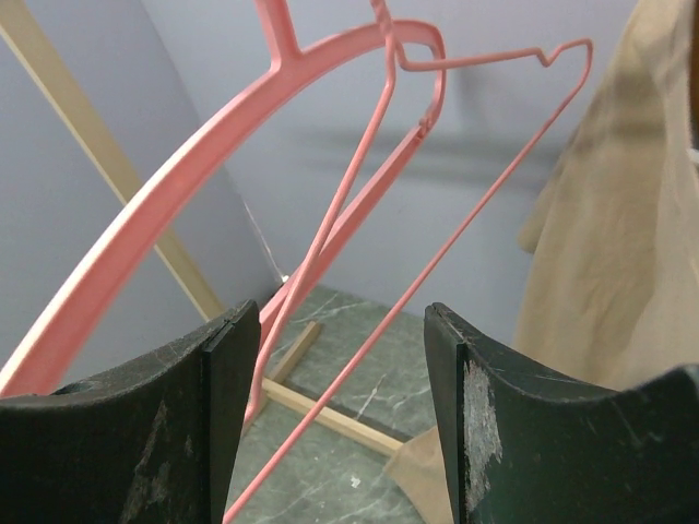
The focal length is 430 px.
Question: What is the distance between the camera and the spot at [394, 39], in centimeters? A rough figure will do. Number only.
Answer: 30

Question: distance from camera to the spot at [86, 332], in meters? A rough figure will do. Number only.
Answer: 0.14

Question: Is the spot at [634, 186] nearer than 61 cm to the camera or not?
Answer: Yes.

